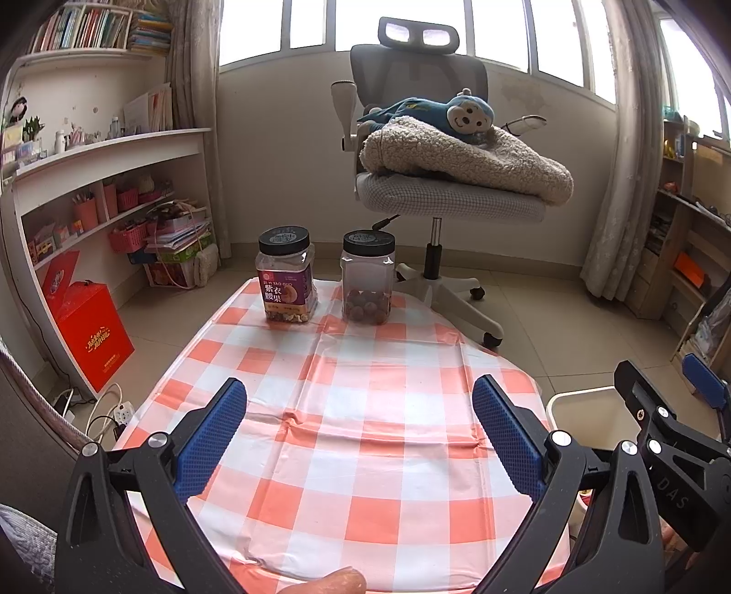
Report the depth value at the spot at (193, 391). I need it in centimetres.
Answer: 37.4
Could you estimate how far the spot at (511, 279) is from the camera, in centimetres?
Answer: 128.4
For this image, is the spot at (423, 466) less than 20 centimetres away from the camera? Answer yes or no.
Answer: no
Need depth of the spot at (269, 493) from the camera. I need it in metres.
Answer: 0.256
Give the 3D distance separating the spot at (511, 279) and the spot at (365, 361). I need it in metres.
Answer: 1.152
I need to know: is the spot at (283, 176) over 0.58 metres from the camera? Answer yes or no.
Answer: yes
